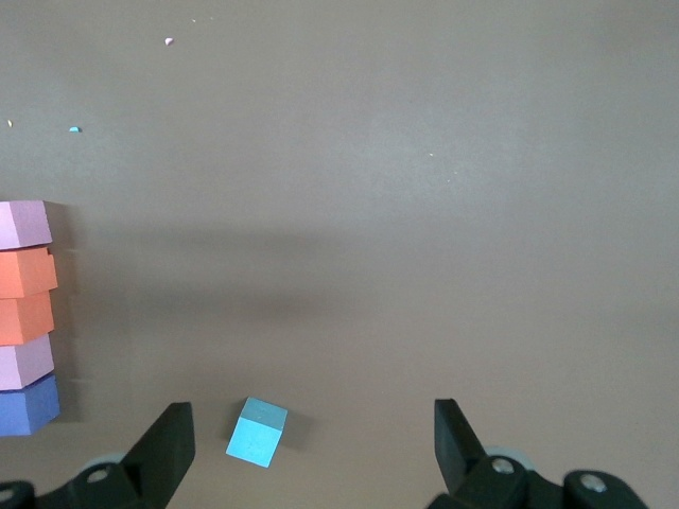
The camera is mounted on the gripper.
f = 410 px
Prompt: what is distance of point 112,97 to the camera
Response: 542 millimeters

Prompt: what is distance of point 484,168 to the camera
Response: 554 millimeters

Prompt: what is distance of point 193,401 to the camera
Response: 604 millimeters

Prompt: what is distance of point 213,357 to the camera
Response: 594 millimeters

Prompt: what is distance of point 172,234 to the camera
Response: 569 millimeters

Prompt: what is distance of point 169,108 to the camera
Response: 544 millimeters

